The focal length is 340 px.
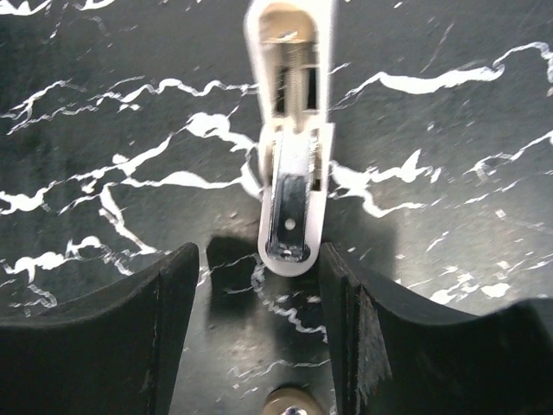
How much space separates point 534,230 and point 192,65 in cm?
16.9

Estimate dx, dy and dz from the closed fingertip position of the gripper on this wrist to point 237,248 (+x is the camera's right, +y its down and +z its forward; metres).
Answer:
(-0.011, 0.001, 0.011)

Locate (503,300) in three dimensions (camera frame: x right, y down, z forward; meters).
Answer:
(0.095, 0.038, 0.142)

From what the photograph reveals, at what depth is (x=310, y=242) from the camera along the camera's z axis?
14.9cm

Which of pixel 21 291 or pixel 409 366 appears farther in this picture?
pixel 21 291

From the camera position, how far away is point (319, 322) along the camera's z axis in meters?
0.155

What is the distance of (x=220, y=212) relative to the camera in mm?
162

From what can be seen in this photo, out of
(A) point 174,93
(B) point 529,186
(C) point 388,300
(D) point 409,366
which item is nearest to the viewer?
(D) point 409,366

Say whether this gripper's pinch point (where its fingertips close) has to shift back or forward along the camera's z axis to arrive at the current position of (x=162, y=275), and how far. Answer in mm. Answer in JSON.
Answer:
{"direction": "back", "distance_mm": 47}

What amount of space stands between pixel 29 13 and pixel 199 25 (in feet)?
0.315

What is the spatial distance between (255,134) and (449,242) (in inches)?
3.88

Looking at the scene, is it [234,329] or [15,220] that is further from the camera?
[15,220]

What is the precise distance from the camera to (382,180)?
14.9cm

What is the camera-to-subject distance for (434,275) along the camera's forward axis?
146mm

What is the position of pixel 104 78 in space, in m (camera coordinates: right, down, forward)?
(-0.088, -0.067, 0.172)

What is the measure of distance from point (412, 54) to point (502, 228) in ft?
0.274

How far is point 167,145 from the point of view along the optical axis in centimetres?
16.6

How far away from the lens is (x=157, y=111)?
167mm

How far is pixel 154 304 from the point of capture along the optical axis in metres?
0.092

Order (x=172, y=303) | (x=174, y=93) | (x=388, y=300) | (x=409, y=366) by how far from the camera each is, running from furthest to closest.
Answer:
(x=174, y=93)
(x=172, y=303)
(x=388, y=300)
(x=409, y=366)

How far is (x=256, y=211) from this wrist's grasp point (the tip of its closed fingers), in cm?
1.9

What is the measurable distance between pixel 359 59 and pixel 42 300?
0.200 m

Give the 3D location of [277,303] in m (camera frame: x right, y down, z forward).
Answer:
(0.000, 0.043, 0.158)

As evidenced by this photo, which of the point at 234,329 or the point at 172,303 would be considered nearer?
the point at 172,303

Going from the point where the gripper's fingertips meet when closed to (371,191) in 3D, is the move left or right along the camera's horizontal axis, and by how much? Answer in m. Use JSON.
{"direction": "right", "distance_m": 0.050}

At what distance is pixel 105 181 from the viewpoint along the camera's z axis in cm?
17.2
